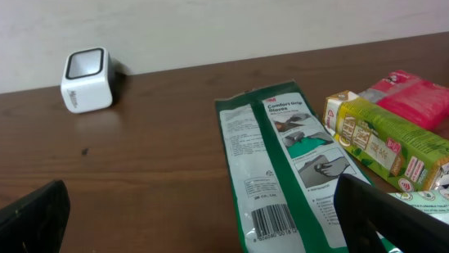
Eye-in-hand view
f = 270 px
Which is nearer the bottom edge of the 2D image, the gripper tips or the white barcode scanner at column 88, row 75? The gripper tips are nearer the bottom of the 2D image than the white barcode scanner at column 88, row 75.
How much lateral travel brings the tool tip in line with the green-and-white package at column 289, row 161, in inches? Maybe 4 in to the right.
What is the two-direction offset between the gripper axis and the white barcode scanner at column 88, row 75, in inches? Go 8 in to the left and 3 in down.
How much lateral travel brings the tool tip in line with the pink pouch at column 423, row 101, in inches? Maybe 11 in to the right.
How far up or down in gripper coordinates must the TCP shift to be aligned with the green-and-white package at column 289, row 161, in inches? It's 5 in down in the gripper's frame.
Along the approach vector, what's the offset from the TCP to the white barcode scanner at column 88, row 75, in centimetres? The white barcode scanner at column 88, row 75 is 39 cm ahead.
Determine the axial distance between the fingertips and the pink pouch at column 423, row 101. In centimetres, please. 23 cm.
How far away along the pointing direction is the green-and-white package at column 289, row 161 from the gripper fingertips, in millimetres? Close to 181 mm.
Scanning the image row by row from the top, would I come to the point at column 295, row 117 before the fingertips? Yes.
